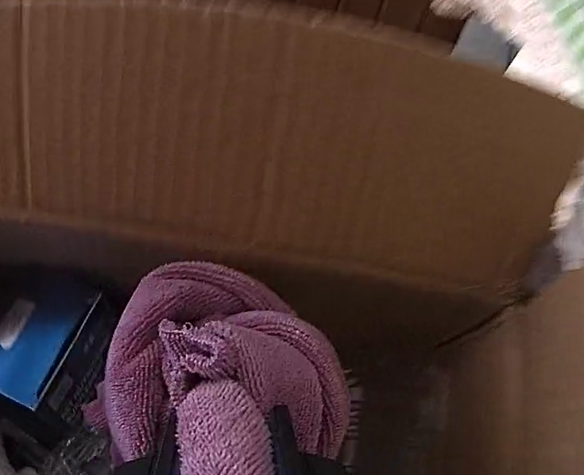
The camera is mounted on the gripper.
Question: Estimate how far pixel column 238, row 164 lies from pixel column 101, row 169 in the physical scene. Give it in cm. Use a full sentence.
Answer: The actual distance between pixel column 101, row 169 and pixel column 238, row 164 is close to 4.5 centimetres.

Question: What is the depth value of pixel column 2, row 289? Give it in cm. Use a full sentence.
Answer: In camera coordinates, pixel column 2, row 289 has a depth of 19.5 centimetres.

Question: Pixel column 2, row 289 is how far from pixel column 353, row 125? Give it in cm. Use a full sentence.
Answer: The straight-line distance between pixel column 353, row 125 and pixel column 2, row 289 is 16.8 centimetres.

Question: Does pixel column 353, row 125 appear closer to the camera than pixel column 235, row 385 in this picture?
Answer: Nope

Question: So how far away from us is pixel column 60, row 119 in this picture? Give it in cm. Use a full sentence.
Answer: In camera coordinates, pixel column 60, row 119 has a depth of 14.0 centimetres.

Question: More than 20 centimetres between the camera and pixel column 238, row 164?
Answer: Nope

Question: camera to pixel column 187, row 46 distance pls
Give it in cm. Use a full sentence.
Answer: Pixel column 187, row 46 appears at a camera distance of 13.1 centimetres.

